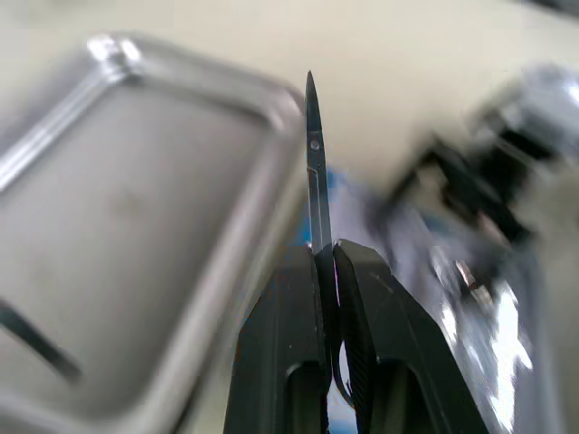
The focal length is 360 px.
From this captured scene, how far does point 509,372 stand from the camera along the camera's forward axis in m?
0.223

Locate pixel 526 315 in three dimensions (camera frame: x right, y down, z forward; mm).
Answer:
(167, 70, 251)

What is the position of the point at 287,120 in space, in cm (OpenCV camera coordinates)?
(-0.4, -8.5, 31.3)

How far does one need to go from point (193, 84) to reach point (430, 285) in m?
0.268

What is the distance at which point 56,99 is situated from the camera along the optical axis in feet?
0.962

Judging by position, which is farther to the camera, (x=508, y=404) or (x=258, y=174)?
(x=258, y=174)

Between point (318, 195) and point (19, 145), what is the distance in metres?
0.268

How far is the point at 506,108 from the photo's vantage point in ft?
0.715

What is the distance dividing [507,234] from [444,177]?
0.201 feet

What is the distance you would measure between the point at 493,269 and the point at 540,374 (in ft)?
0.238

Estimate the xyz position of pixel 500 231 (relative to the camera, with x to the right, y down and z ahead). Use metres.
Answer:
(0.156, 0.011, 0.264)

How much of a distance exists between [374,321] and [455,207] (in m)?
0.244

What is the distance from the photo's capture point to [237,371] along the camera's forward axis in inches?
2.29

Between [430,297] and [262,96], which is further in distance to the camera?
[262,96]

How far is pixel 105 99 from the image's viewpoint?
318 mm

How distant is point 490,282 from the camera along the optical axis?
10.07 inches

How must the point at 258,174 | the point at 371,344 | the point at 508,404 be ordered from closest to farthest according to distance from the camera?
the point at 371,344 < the point at 508,404 < the point at 258,174

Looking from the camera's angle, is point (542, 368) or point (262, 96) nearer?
point (542, 368)

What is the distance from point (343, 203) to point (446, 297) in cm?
9.8

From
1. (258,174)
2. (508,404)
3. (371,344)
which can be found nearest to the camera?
(371,344)

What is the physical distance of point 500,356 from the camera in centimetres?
22.8

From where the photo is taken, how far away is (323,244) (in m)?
0.099

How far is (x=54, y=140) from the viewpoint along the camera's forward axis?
0.284 metres
